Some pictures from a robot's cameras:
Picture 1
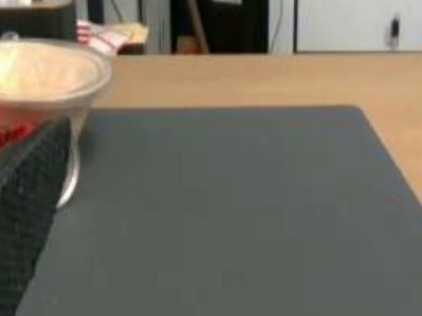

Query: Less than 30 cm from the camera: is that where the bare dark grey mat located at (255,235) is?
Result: No.
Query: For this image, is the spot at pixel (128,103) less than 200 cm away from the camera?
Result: Yes.
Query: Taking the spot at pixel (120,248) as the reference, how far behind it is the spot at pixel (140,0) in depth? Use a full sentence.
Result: In this image, the spot at pixel (140,0) is behind the spot at pixel (120,248) by roughly 151.4 cm.
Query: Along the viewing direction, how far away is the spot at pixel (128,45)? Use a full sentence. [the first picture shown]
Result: The estimated depth of the spot at pixel (128,45) from the camera is 134.0 cm.
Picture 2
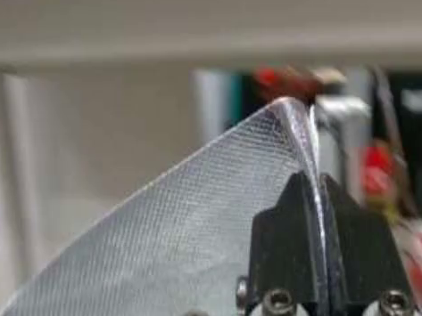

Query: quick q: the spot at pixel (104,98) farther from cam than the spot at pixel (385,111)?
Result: No.
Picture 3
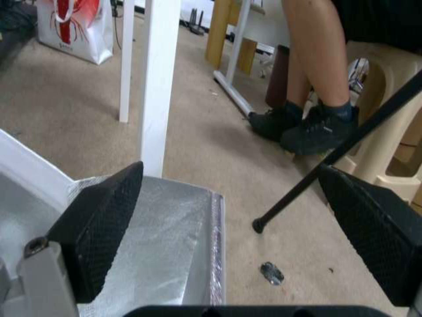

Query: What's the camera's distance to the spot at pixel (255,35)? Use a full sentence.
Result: In camera coordinates, the spot at pixel (255,35) has a depth of 130.4 cm.
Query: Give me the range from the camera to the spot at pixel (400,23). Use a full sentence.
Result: Measured from the camera, the spot at pixel (400,23) is 54.3 cm away.
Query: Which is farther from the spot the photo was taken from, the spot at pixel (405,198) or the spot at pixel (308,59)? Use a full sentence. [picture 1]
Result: Comparing the spot at pixel (405,198) with the spot at pixel (308,59), the object at greater depth is the spot at pixel (308,59).
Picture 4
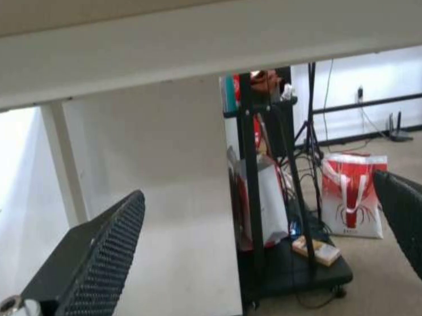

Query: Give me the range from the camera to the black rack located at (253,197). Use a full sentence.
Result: Looking through the camera, the black rack located at (253,197) is about 99.7 cm away.
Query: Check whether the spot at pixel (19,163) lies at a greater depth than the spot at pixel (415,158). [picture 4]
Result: No.
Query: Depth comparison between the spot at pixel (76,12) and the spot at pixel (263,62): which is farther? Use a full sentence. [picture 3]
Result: Checking the spot at pixel (76,12) against the spot at pixel (263,62), the farther from the camera turns out to be the spot at pixel (263,62).
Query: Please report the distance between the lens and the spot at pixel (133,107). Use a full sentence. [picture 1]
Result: The camera sees the spot at pixel (133,107) at a depth of 63.5 cm.
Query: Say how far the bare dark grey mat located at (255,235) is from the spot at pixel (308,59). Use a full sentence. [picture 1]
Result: Between the bare dark grey mat located at (255,235) and the spot at pixel (308,59), the distance is 46.0 cm.
